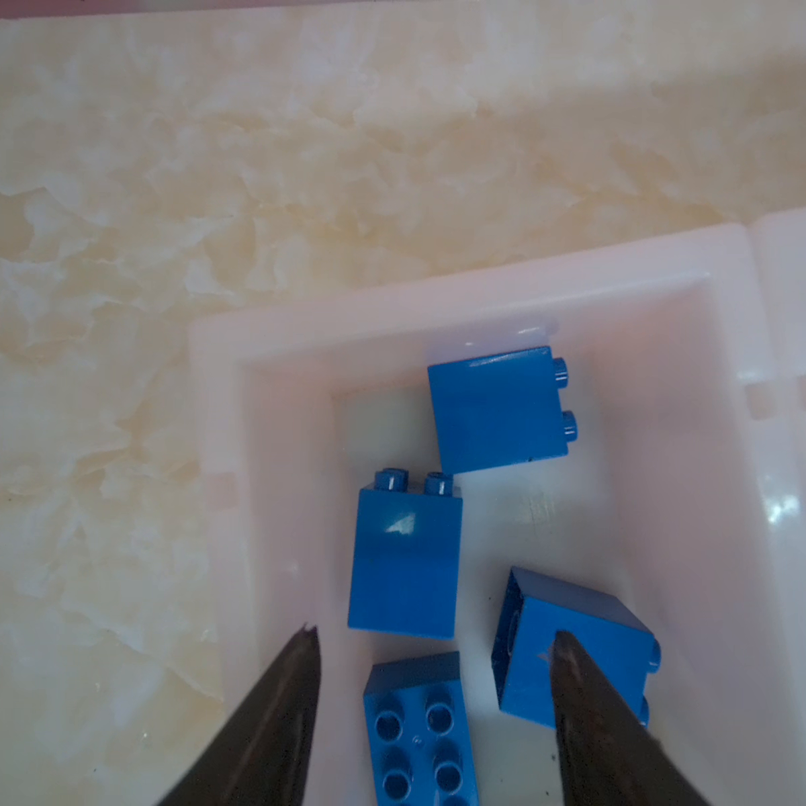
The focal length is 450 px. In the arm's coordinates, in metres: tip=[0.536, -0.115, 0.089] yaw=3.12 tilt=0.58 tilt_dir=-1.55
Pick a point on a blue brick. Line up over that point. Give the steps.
Blue brick: pixel (410, 524)
Where the gripper would land: (439, 594)
Error right in the picture ≈ -0.008 m
Error up in the picture ≈ 0.019 m
Picture right, in the arm's axes = (cos(yaw), sin(yaw)) = (cos(3.12), sin(3.12)) = (-1.000, 0.022)
Picture up, in the arm's axes = (-sin(yaw), cos(yaw)) = (-0.022, -1.000)
Move = error right × picture right + error up × picture up = -0.008 × (-1.000, 0.022) + 0.019 × (-0.022, -1.000) = (0.008, -0.019) m
Target = tip + move = (0.536, -0.115) + (0.008, -0.019) = (0.544, -0.134) m
Length of the move = √(0.008² + (-0.019)²) = 0.021 m
Lined up already (within 0.02 m)? 0.021 ≥ 0.02, so no
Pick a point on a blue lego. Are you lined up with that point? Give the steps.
Blue lego: pixel (494, 395)
Where the gripper would land: (439, 594)
Error right in the picture ≈ 0.017 m
Error up in the picture ≈ 0.054 m
Picture right, in the arm's axes = (cos(yaw), sin(yaw)) = (cos(3.12), sin(3.12)) = (-1.000, 0.022)
Picture up, in the arm's axes = (-sin(yaw), cos(yaw)) = (-0.022, -1.000)
Move = error right × picture right + error up × picture up = 0.017 × (-1.000, 0.022) + 0.054 × (-0.022, -1.000) = (-0.018, -0.054) m
Target = tip + move = (0.536, -0.115) + (-0.018, -0.054) = (0.518, -0.169) m
Length of the move = √((-0.018)² + (-0.054)²) = 0.057 m
Lined up (within 0.02 m)? 0.057 ≥ 0.02, so no
